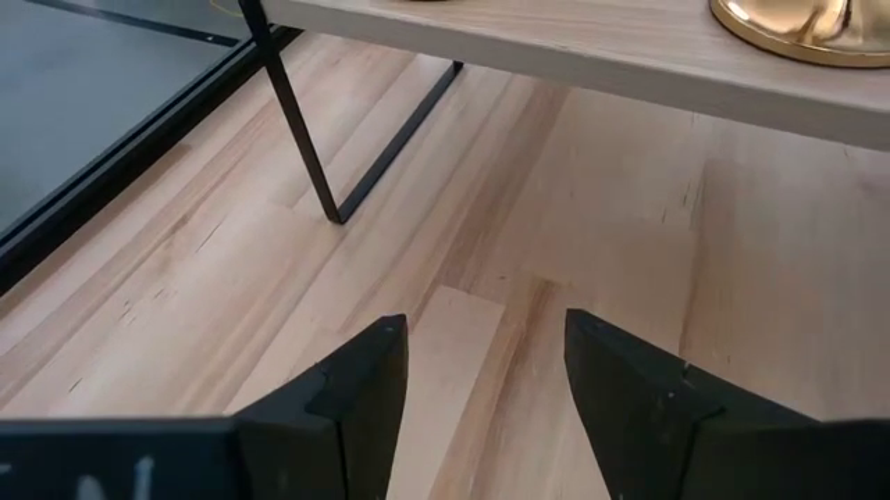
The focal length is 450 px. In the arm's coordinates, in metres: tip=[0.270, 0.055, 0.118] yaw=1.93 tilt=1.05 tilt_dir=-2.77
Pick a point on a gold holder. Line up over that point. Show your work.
Gold holder: pixel (823, 32)
Going straight down, the gripper lands at: (483, 472)
Offset right in the picture ~ 0.101 m
Offset up in the picture ~ 0.076 m
Picture right, in the arm's axes = (cos(yaw), sin(yaw)) = (cos(1.93), sin(1.93)) = (-0.352, 0.936)
Picture up, in the arm's axes = (-sin(yaw), cos(yaw)) = (-0.936, -0.352)
Move = offset right * picture right + offset up * picture up = 0.101 * (-0.352, 0.936) + 0.076 * (-0.936, -0.352) = (-0.107, 0.068) m
Target = tip + move = (0.270, 0.055) + (-0.107, 0.068) = (0.163, 0.123) m
Length of the move = sqrt((-0.107)**2 + 0.068**2) = 0.127 m
Lined up before moving (within 0.02 m)? 0.127 >= 0.02, so no
